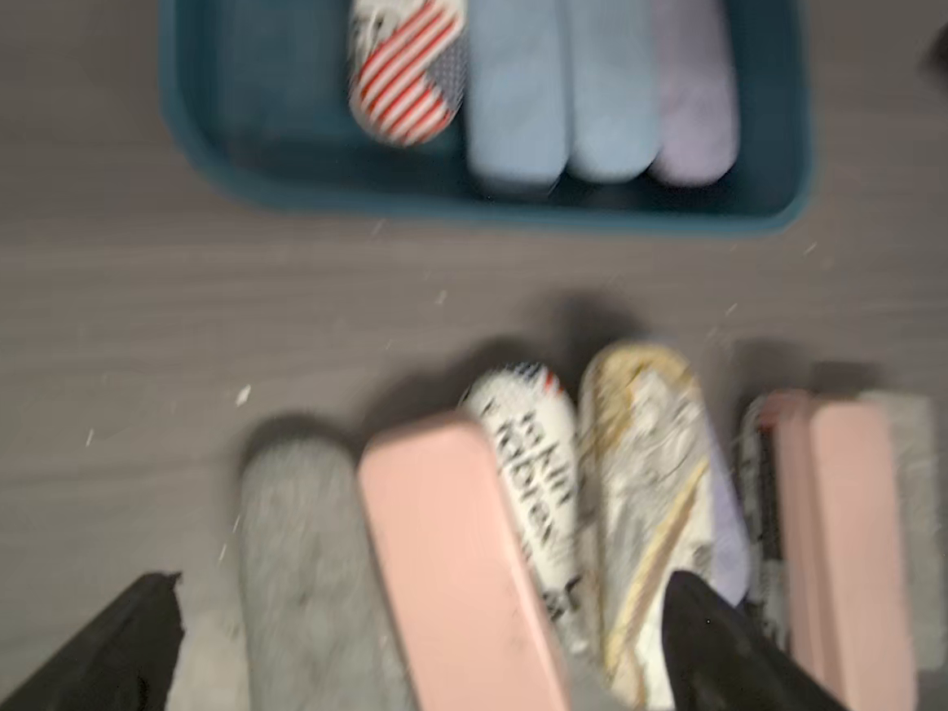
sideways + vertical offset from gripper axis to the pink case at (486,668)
right by 3.8 cm, down by 17.2 cm

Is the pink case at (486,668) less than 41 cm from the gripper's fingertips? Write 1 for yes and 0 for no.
1

